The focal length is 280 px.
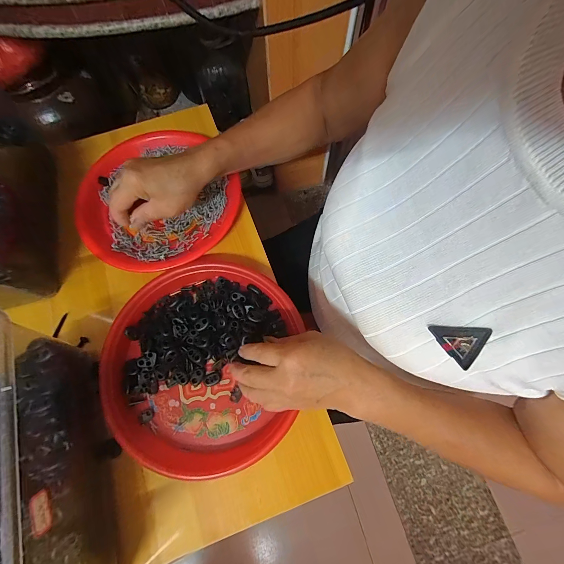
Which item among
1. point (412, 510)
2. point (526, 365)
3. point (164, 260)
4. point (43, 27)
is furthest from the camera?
point (412, 510)

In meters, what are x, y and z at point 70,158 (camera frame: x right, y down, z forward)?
(-0.347, -0.202, 0.451)

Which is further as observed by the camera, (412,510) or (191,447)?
(412,510)

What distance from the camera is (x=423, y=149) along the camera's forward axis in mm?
190

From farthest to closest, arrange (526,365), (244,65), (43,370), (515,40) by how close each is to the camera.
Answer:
(244,65)
(43,370)
(526,365)
(515,40)

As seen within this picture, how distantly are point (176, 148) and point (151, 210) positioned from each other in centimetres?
18.5

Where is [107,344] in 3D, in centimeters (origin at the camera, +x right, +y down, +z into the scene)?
(-21.1, 7.5, 33.1)

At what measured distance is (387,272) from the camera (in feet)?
0.74

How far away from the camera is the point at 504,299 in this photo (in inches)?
6.63

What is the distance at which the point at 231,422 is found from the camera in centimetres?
32.2

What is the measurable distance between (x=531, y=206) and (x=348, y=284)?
13.8cm

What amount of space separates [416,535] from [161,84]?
163.5 cm

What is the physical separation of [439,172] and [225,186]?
304mm

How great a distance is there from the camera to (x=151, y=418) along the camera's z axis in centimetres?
32.4

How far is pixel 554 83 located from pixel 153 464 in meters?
0.41

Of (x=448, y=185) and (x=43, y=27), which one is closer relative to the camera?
(x=448, y=185)

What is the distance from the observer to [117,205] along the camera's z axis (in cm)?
29.1

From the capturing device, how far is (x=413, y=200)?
203mm

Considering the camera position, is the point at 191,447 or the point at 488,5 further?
the point at 191,447

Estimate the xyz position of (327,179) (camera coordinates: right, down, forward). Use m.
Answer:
(0.171, -0.393, 1.061)

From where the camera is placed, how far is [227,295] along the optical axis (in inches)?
14.20

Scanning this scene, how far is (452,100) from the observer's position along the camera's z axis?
0.17 m

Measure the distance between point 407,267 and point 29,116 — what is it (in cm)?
107.1
